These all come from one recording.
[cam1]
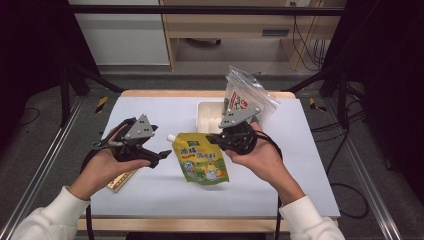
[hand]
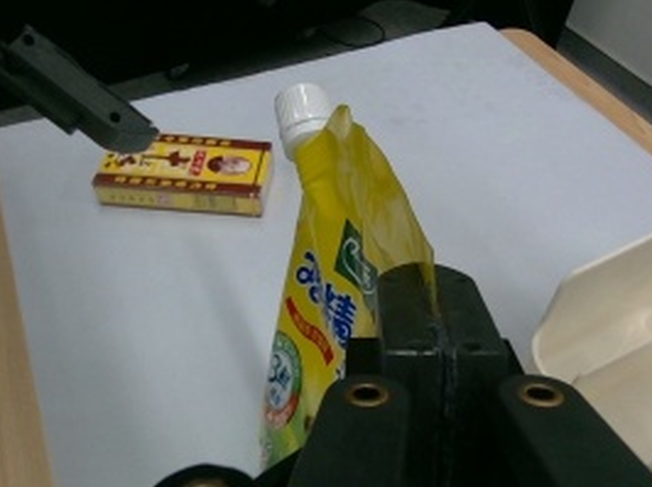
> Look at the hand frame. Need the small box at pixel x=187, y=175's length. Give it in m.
0.125
